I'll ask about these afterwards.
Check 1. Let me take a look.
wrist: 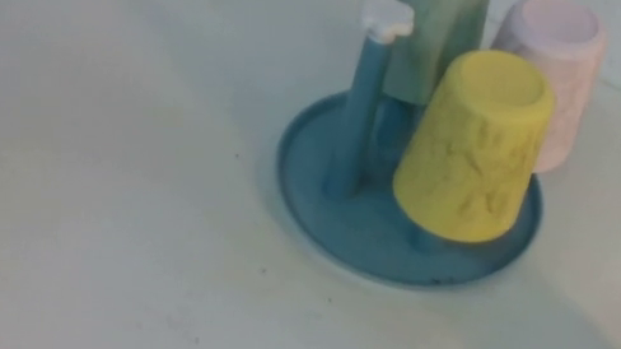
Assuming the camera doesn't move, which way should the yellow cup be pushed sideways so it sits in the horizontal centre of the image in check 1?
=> left
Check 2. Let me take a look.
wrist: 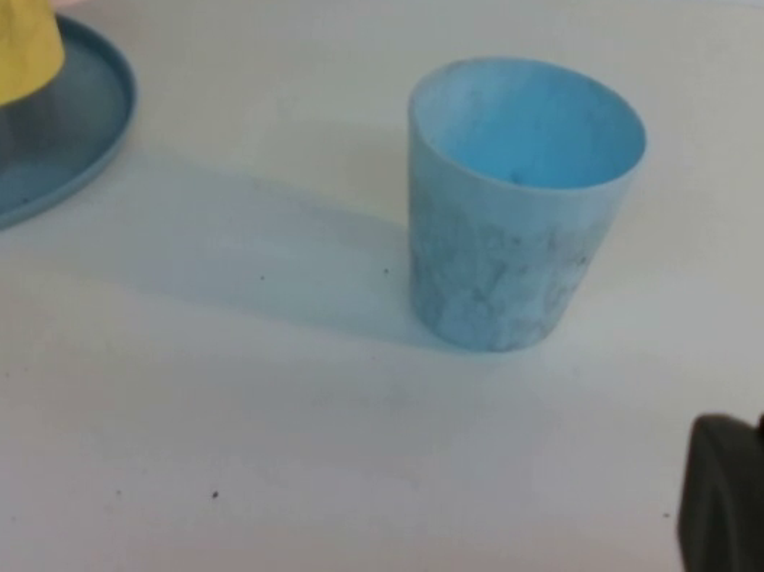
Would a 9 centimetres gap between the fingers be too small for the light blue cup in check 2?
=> no
